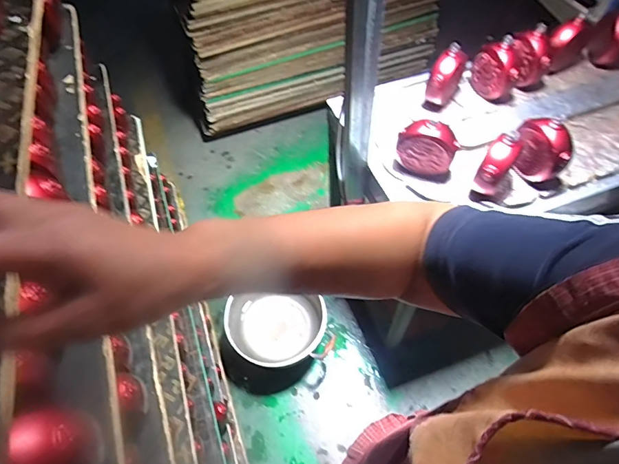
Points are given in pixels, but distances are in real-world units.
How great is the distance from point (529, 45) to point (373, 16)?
630mm

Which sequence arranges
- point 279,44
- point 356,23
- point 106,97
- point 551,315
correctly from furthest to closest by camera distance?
point 279,44
point 106,97
point 356,23
point 551,315

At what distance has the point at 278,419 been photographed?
128.6 centimetres

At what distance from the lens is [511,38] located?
0.998 meters

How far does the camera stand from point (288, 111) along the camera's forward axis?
2028 millimetres

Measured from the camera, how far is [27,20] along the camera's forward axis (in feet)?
1.887

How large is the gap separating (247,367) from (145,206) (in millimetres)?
644

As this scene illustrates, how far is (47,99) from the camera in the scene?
63.0cm

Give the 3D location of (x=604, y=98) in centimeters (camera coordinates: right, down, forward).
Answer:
(80.7, -36.6, 111.1)

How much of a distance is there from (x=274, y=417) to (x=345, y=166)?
0.854 m

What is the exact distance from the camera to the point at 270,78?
5.927ft

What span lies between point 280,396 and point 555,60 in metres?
1.307

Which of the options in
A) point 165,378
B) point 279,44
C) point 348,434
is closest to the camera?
point 165,378

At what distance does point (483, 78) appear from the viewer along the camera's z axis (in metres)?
1.103

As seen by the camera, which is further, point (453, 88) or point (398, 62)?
point (398, 62)

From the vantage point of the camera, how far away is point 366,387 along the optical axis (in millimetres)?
1326

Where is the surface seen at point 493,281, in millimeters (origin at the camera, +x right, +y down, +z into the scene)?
(127, 35, 278)

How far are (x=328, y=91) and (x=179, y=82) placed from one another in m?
0.804

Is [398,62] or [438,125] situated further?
[398,62]

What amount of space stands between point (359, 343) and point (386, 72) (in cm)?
147.3

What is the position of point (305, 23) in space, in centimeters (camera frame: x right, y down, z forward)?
(-2.0, -88.5, 166.8)

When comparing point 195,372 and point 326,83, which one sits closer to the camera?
point 195,372

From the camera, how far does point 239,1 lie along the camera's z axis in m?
1.470
